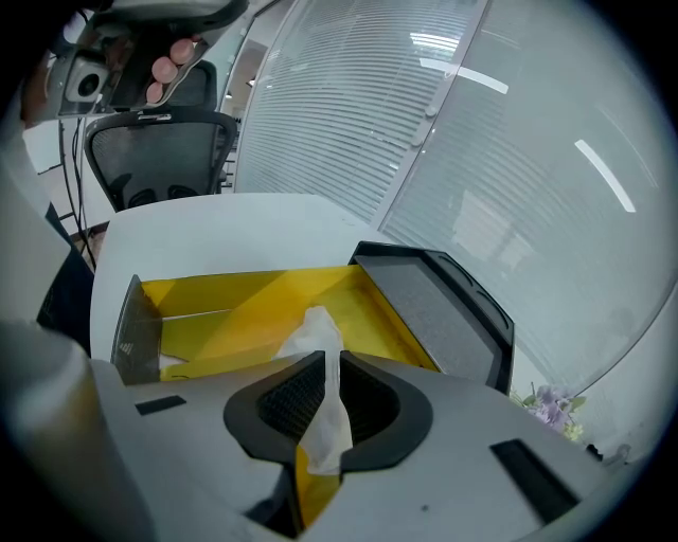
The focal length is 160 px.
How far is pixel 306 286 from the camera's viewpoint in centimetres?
16.5

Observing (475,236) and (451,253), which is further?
(451,253)

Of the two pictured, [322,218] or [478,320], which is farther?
[322,218]

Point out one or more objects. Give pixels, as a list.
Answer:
- crumpled white tissue (317, 337)

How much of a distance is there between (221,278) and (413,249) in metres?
0.236

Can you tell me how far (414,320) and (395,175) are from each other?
409 mm

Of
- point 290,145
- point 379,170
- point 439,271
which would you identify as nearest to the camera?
point 439,271

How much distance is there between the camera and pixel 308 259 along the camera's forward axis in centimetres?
24.8

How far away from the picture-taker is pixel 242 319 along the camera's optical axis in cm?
13.4

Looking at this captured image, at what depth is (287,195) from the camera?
0.439 m

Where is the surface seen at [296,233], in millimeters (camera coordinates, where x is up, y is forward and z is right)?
(72, 294, -82)

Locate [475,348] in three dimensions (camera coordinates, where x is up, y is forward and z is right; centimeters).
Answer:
(-8.8, 13.9, 15.5)

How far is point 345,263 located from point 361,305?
0.105m

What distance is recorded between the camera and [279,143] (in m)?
0.623

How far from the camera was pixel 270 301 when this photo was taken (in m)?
0.153

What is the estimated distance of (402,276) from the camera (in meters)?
0.186

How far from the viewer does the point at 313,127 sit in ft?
1.646

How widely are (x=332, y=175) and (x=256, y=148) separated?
22.84 inches
